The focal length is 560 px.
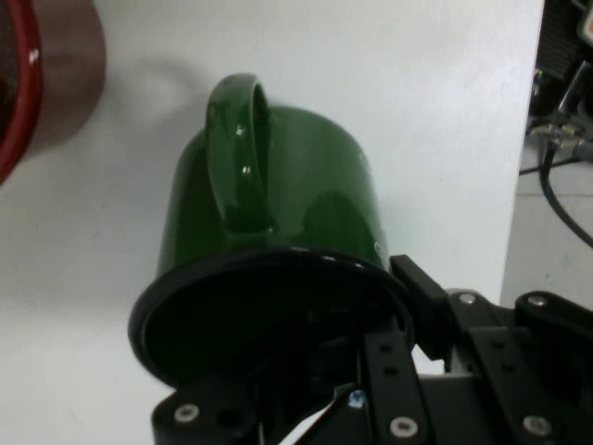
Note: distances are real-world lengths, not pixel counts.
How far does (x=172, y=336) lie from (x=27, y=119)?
78 millimetres

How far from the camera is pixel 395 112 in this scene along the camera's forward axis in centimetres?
23.9

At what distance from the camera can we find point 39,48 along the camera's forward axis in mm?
145

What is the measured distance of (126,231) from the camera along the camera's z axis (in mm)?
247

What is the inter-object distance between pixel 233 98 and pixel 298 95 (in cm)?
8.9

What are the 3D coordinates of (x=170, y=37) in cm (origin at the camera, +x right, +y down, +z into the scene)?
(-5.0, -7.3, 22.4)

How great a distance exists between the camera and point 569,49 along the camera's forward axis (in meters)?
0.599

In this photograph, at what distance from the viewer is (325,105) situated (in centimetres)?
23.6

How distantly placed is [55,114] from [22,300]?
0.386 feet

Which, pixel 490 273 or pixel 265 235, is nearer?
pixel 265 235

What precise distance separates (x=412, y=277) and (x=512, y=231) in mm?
743

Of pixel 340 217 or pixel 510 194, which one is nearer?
pixel 340 217

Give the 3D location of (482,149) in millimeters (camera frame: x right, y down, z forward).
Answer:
(81, -32, 247)

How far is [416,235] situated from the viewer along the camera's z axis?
25.7 cm

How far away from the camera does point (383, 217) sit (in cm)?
25.4

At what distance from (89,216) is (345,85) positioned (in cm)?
12.3

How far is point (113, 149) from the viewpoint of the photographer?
23.6 cm

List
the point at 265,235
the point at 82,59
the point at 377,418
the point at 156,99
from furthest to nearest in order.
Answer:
the point at 156,99, the point at 82,59, the point at 265,235, the point at 377,418

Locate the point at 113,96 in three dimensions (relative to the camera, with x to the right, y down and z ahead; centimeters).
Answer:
(-7.5, -5.1, 23.0)

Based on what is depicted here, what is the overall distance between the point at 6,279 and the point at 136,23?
12.7cm

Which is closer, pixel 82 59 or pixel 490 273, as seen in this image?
pixel 82 59

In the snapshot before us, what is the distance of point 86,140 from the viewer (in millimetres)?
235

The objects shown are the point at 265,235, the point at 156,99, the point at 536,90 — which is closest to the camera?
the point at 265,235
